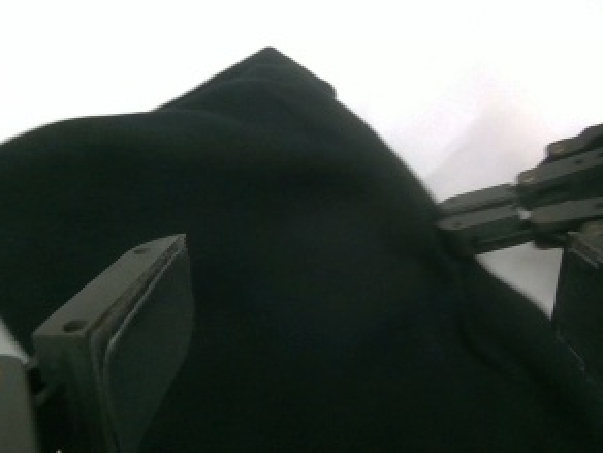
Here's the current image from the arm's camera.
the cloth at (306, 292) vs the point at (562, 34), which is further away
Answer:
My answer is the point at (562, 34).
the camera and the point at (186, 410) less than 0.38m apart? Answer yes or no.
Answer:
Yes.
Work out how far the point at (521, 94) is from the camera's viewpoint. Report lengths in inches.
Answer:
Roughly 11.9in.
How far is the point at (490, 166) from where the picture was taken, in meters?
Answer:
It's roughly 0.269m from the lens.
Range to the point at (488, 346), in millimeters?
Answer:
I'd estimate 211mm.
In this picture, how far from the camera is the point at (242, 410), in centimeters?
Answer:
It's 18.0cm away.
